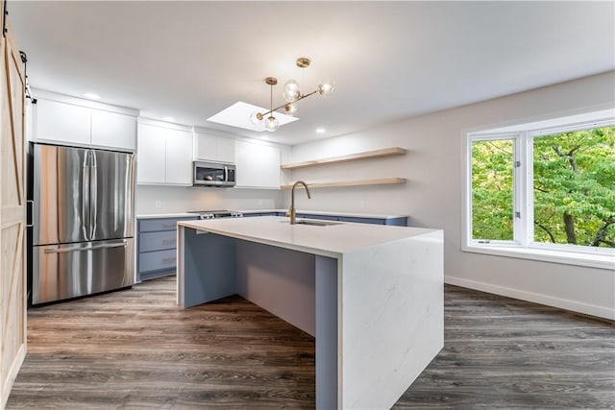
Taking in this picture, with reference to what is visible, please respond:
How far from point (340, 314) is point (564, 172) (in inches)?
137

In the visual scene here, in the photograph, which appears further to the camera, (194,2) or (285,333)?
(285,333)

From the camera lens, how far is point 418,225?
3965 mm

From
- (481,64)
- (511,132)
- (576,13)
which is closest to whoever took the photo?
(576,13)

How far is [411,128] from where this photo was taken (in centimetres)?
403

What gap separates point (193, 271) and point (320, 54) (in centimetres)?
236

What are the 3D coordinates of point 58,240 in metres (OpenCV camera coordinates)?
(-2.65, 0.38, 2.96)

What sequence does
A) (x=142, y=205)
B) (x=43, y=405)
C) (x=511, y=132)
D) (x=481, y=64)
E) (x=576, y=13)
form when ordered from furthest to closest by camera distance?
(x=142, y=205) > (x=511, y=132) > (x=481, y=64) > (x=576, y=13) > (x=43, y=405)

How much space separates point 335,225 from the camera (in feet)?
7.82

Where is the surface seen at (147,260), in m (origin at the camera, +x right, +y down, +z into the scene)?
(-2.17, 0.76, 3.77)

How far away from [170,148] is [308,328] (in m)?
3.46

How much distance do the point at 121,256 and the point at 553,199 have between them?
5.17 meters

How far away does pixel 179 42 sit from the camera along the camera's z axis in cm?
211

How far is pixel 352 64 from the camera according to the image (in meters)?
2.43

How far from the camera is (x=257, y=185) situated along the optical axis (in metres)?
5.45

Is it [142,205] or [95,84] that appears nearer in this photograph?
[95,84]

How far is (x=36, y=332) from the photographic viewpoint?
2.31 metres

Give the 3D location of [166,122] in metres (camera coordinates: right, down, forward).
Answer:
(-2.13, -1.25, 4.21)

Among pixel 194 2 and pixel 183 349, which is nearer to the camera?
pixel 194 2

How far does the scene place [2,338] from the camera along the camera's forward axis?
145cm

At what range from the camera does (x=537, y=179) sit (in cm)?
333

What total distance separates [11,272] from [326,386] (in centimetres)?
195

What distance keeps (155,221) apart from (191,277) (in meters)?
1.44
